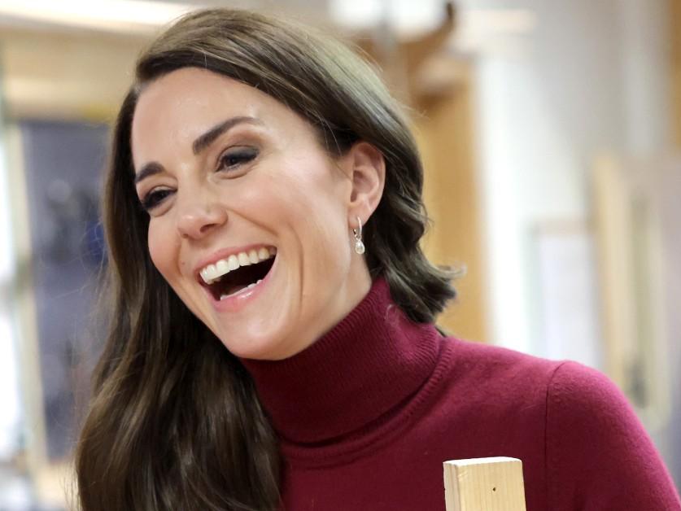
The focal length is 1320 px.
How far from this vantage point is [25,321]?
3029 millimetres

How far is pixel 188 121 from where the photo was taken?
1.23 m

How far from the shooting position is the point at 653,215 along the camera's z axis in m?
5.36

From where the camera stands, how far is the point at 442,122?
15.4 feet

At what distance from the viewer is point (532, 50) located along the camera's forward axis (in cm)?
497

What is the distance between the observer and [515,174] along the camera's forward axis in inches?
191

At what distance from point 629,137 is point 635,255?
832mm

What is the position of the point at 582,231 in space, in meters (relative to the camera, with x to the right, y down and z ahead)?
(0.97, -0.10, 5.27)

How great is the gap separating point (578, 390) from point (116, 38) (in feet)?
7.39

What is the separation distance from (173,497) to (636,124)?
4.86 meters

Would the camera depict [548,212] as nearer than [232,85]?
No

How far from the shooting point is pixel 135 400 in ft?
4.77

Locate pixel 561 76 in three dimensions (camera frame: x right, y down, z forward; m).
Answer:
(0.87, -0.70, 5.19)

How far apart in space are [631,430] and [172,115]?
0.52m

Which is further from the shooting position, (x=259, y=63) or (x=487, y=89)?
(x=487, y=89)

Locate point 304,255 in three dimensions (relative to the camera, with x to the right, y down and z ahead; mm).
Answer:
(-33, 0, 1226)

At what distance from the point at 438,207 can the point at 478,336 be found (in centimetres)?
47

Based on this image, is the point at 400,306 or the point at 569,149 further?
the point at 569,149

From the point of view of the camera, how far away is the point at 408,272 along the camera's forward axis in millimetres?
1422

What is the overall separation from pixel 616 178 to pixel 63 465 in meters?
2.83

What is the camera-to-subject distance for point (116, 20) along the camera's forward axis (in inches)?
96.0
